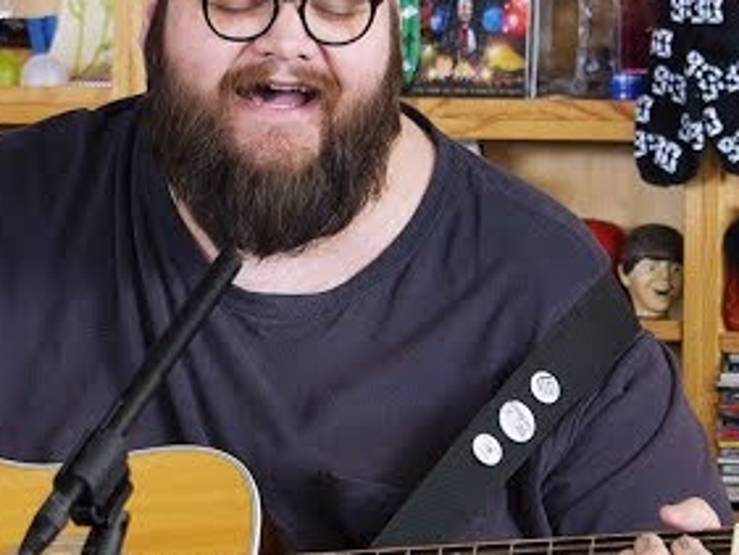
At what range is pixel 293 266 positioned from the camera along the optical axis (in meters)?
2.19

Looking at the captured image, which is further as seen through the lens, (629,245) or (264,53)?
(629,245)

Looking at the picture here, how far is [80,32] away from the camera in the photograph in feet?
12.9

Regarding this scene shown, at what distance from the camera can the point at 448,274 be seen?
2187 mm

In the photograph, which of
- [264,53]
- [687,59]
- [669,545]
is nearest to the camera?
[669,545]

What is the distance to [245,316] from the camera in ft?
7.06

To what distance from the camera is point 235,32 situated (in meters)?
2.11

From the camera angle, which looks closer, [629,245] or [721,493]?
[721,493]

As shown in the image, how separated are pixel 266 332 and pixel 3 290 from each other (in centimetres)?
28

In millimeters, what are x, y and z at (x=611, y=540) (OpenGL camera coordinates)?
(182, -199, -1807)

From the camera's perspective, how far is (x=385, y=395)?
2129 mm

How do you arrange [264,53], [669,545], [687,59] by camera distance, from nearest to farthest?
[669,545]
[264,53]
[687,59]

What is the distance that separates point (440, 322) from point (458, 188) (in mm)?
144

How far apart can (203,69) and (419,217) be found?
9.7 inches

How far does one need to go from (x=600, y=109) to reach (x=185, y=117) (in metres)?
1.58

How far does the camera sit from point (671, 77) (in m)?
3.55

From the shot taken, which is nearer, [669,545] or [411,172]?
[669,545]

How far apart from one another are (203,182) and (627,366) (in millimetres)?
416

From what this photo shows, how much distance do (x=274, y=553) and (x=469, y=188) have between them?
43cm

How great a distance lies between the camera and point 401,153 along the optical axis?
2244 millimetres

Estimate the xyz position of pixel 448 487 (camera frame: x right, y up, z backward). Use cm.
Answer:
(7, -18, -204)

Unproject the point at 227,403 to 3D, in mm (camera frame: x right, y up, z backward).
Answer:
(-128, -114, -2134)

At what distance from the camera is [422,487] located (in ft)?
6.69
